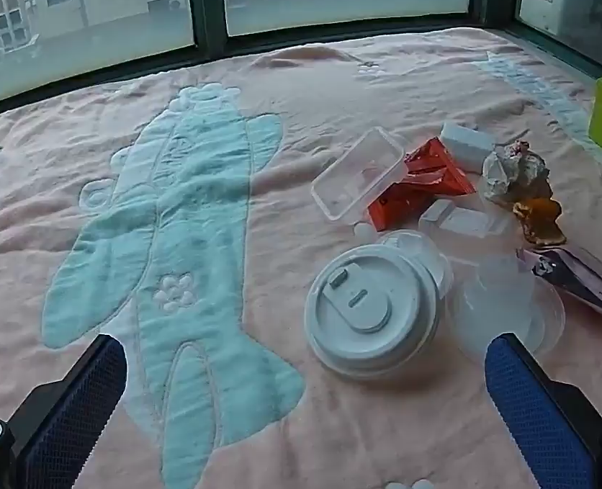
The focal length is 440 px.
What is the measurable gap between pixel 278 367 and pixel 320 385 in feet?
0.104

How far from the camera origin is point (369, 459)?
242mm

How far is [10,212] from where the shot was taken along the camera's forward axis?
41.7cm

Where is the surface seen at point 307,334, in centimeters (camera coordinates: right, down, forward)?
(0.5, 6.3, 30.6)

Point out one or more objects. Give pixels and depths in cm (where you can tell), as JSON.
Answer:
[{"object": "pink blanket", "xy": [87, 193], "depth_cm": 44.0}, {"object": "pink wrapper", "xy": [595, 294], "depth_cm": 27.9}, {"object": "amber wrapper", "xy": [541, 218], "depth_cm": 32.1}, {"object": "white cup lid", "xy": [373, 312], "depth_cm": 27.7}, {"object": "clear plastic tray", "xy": [357, 175]}, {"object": "orange packet", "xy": [422, 186], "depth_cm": 38.0}]

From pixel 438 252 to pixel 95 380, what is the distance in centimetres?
31.2

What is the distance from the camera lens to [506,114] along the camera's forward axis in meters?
0.534

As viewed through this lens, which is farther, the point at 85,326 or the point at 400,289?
the point at 85,326

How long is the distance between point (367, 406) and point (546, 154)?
0.383m

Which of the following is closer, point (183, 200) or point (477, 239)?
point (477, 239)

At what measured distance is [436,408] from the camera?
263 mm

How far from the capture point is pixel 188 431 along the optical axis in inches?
10.20

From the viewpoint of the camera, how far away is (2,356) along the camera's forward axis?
0.951ft

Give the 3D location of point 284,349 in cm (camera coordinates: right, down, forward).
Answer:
(-1.2, 7.3, 30.2)

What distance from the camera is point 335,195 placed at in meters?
0.418

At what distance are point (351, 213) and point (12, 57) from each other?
63.3 centimetres

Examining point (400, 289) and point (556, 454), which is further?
point (400, 289)

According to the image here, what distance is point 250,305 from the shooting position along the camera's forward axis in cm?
33.1
